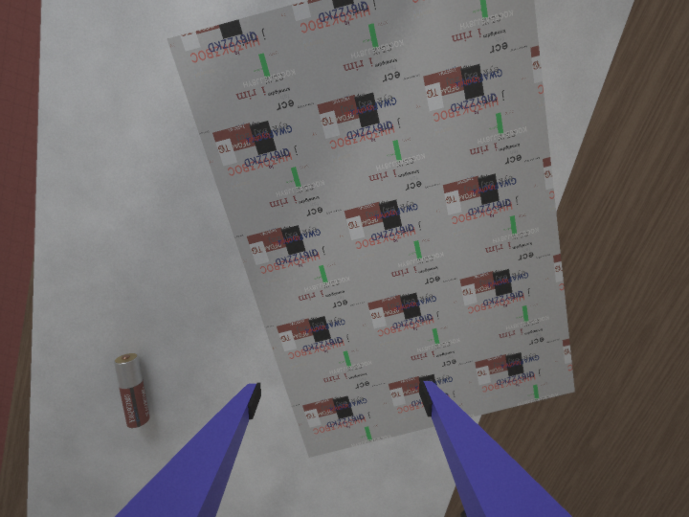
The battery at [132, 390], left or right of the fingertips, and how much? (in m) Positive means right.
-0.140

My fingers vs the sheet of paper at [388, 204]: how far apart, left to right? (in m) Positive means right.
0.032

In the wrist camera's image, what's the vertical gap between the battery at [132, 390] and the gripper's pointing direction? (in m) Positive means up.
-0.059

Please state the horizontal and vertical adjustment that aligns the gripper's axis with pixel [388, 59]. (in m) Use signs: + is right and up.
[0.030, 0.148]

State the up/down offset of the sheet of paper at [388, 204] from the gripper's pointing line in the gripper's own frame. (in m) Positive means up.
0.064

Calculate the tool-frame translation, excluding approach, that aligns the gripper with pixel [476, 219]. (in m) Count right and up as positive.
[0.090, 0.053]

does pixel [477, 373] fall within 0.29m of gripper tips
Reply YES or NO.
YES.

